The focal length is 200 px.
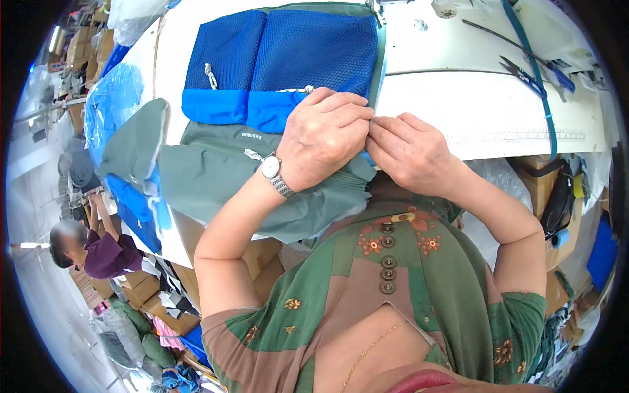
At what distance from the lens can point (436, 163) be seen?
0.18 metres

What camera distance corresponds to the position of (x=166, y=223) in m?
0.41

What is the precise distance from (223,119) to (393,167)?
0.760ft

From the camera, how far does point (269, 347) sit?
0.508 feet

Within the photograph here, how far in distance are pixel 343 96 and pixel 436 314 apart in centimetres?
22.9

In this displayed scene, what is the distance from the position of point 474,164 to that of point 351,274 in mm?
542

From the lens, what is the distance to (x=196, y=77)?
0.24 meters

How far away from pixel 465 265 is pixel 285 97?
0.28 m

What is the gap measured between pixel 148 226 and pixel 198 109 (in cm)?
38.3

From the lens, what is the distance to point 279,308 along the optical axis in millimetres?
189

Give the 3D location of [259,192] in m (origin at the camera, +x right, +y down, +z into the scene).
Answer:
(-0.062, 0.000, 0.215)

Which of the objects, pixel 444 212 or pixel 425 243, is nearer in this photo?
pixel 425 243

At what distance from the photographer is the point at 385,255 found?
20.5cm

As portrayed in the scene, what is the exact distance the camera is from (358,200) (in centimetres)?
26.3

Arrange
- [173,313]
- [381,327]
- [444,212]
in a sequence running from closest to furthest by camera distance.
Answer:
[381,327] < [444,212] < [173,313]

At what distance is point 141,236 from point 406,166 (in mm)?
658

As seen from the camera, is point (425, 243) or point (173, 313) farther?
point (173, 313)

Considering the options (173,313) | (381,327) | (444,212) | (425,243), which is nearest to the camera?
(381,327)

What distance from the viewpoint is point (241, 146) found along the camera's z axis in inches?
11.04

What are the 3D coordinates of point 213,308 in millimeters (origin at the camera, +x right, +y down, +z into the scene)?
(-123, 138, 190)

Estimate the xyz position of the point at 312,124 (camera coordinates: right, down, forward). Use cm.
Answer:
(-0.4, -6.0, 16.8)

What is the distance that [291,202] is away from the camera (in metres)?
0.31
